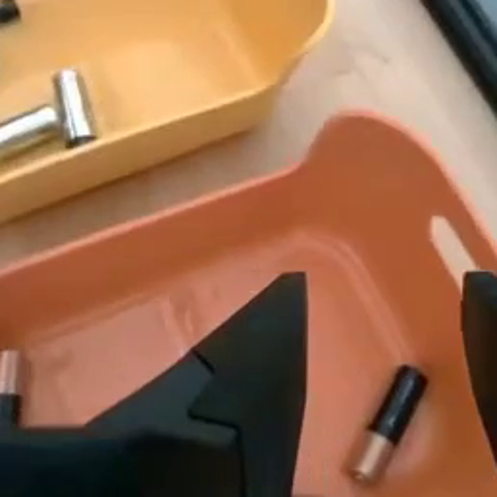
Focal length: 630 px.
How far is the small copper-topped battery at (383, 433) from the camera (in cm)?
24.1
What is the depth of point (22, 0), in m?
0.303
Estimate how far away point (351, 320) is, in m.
0.273
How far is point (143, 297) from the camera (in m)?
0.252
